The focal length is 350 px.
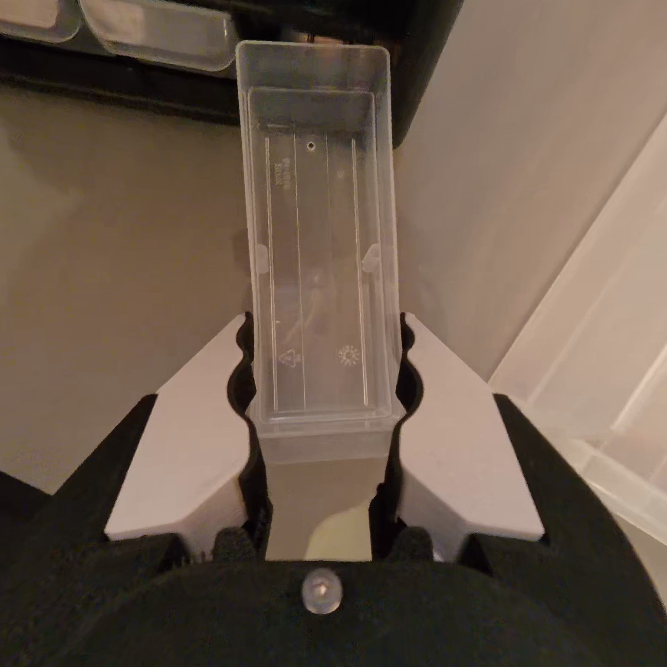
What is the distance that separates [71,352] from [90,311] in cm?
2.5

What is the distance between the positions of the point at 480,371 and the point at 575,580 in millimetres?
151

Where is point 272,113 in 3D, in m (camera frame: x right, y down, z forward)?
(-0.026, -0.094, 0.154)

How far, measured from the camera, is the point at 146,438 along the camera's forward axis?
0.08m

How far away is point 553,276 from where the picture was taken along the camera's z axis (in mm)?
197

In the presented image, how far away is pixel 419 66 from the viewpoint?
0.13 m

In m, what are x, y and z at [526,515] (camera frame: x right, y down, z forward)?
(0.035, 0.033, 0.063)

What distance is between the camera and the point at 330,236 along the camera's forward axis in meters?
0.16

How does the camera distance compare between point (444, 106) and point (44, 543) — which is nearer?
point (44, 543)

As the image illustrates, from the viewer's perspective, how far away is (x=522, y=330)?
7.75 inches

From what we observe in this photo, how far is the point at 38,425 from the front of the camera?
0.19 meters

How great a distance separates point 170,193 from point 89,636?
7.64 inches

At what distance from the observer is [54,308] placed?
0.19m

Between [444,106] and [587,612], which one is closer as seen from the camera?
[587,612]

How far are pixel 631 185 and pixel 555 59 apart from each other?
78mm

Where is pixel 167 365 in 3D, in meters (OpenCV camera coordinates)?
(-0.092, 0.018, 0.191)

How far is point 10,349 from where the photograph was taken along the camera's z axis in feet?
0.62

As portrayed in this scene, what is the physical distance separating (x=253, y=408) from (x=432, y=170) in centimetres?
15.5

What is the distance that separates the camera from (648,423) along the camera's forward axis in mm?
199

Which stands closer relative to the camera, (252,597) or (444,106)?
(252,597)

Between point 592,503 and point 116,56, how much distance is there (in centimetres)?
24.4
